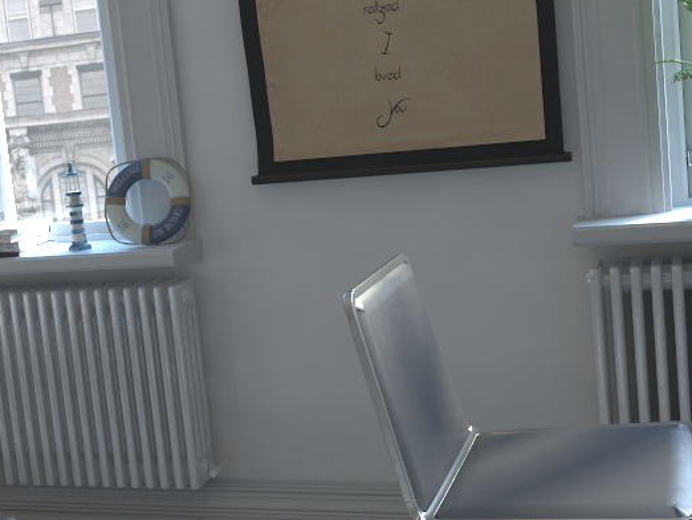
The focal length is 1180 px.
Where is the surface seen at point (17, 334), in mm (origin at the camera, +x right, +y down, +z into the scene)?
(-890, 204, 3132)

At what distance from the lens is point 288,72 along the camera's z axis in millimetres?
2918

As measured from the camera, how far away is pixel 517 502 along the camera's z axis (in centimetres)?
187

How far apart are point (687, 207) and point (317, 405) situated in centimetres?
104

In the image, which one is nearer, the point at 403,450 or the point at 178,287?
the point at 403,450

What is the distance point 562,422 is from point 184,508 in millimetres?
1041

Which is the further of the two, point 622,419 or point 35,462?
point 35,462

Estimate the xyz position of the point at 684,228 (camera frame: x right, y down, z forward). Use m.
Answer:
(0.72, -0.07, 2.59)

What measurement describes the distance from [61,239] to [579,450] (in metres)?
1.75

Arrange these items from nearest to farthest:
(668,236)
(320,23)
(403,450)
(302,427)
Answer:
(403,450)
(668,236)
(320,23)
(302,427)

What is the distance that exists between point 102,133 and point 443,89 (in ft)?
3.32

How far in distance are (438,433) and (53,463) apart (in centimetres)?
151

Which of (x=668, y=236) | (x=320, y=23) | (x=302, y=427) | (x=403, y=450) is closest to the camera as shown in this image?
(x=403, y=450)

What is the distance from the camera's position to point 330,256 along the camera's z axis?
3008mm

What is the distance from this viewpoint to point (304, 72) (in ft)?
9.53

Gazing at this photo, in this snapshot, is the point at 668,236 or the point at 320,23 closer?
the point at 668,236

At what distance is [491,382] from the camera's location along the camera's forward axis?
295 centimetres

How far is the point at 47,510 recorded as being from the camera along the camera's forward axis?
3.31m

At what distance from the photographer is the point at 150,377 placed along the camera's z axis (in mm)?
3042

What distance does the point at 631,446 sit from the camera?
207 cm

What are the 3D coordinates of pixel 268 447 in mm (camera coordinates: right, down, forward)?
(-208, 502, 3146)

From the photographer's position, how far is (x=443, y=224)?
2.92 metres

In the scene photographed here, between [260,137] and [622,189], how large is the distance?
0.89 metres
